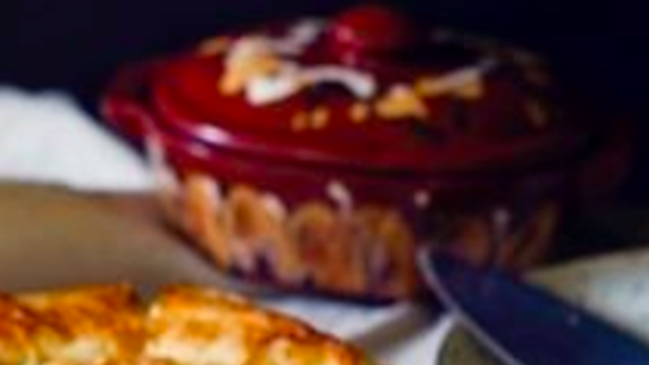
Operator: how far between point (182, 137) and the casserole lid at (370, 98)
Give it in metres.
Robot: 0.10
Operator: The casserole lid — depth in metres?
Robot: 1.47
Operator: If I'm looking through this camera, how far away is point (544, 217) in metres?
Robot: 1.51
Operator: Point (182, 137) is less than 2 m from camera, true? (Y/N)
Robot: Y
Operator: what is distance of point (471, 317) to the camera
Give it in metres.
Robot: 1.39
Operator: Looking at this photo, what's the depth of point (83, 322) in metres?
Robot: 1.33
